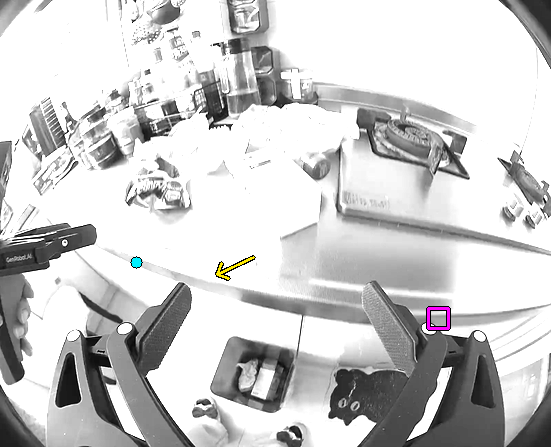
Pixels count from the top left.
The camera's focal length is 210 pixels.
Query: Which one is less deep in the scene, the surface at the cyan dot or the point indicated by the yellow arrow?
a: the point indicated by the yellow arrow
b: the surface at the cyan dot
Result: a
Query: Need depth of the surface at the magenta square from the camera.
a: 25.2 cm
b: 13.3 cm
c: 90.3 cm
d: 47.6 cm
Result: b
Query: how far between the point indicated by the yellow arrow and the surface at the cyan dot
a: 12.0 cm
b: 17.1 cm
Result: a
